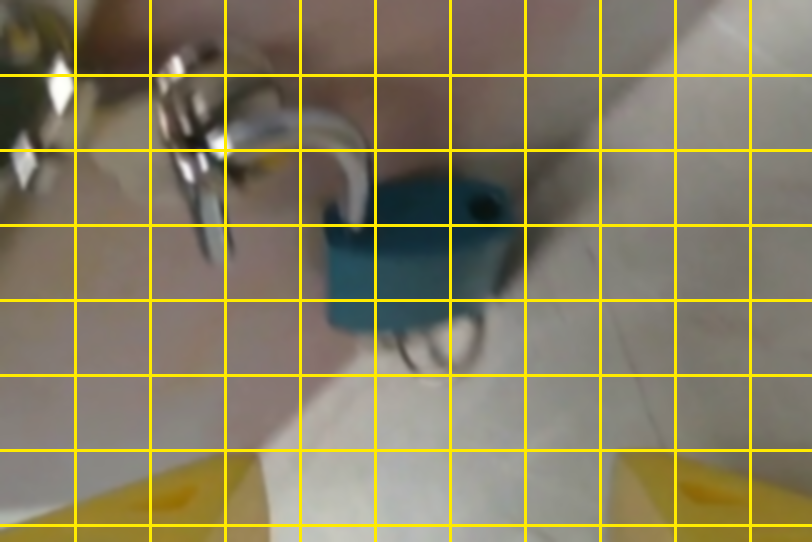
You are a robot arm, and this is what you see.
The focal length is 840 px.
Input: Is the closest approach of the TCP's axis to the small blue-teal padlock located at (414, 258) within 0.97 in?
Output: Yes
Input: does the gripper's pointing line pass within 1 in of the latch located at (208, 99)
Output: No
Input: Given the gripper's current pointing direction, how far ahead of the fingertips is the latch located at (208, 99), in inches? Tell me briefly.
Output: 0.4 in in the pointing direction.
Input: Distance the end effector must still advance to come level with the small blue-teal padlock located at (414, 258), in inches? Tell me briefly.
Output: The small blue-teal padlock located at (414, 258): 1.1 in.
